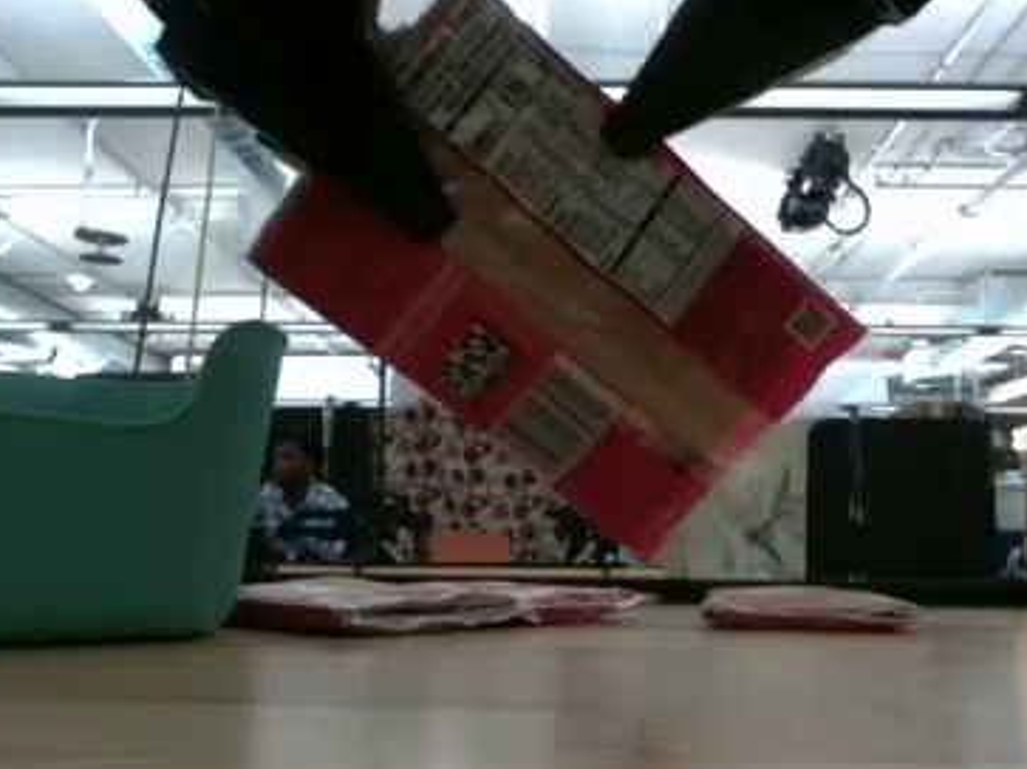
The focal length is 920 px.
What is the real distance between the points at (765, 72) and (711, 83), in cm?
1.5
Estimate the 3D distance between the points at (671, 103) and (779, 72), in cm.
3.0
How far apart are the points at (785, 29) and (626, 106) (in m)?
0.05
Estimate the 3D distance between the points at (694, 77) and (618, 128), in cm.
2.6
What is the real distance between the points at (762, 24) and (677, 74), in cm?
2.6
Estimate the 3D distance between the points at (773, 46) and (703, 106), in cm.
2.4
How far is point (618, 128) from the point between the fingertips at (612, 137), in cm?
0.6
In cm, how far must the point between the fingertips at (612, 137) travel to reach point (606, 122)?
0.7
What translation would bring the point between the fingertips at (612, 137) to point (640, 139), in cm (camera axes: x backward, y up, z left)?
0.7, -0.3, -0.8
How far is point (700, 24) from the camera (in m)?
0.25
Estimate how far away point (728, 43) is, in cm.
25.2
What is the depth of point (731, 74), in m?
0.25
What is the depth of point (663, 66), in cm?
25.8
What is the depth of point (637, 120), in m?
0.27
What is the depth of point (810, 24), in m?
0.24
